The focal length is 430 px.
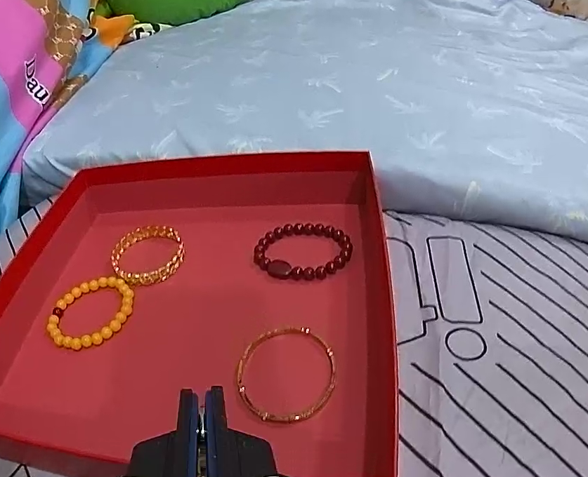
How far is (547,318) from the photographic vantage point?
24.7cm

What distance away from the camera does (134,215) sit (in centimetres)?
35.5

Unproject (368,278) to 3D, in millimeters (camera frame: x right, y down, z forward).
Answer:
(48, 24, 278)

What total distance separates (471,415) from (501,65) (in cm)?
49.2

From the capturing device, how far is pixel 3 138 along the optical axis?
1.278 feet

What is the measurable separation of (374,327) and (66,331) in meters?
0.20

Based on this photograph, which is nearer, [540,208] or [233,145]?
[540,208]

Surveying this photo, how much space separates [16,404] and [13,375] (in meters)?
0.03

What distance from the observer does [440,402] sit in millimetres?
209

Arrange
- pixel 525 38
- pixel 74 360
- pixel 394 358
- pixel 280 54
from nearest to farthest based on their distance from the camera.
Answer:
pixel 394 358 → pixel 74 360 → pixel 280 54 → pixel 525 38

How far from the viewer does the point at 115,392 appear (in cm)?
22.2

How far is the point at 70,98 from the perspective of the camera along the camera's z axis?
51.8cm

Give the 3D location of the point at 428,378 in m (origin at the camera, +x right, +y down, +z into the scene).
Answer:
(0.076, 0.072, 0.221)

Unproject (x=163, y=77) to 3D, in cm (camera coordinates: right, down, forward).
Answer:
(-16.0, -21.5, 52.6)

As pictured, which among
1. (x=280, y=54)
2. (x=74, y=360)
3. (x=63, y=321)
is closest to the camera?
(x=74, y=360)

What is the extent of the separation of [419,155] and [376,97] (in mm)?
115

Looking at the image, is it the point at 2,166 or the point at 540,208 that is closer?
the point at 540,208

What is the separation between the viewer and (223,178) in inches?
13.24

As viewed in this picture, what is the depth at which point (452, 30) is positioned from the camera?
0.65 m

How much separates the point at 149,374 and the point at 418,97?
365 mm

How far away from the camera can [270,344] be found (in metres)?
0.25

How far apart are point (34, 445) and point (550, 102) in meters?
0.56

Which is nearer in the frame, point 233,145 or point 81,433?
point 81,433
